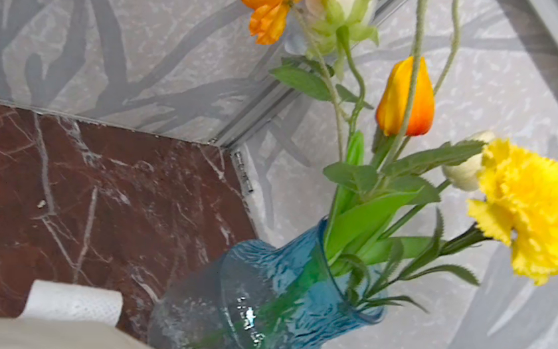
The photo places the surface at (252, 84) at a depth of sixty-two centimetres.
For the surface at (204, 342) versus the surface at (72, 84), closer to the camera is the surface at (204, 342).
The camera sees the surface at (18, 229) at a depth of thirty-six centimetres.
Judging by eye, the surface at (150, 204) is forty-eight centimetres from the camera.
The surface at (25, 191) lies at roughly thirty-eight centimetres from the camera.
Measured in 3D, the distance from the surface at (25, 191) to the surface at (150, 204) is thirteen centimetres.
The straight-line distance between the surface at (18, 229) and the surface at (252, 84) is thirty-five centimetres.
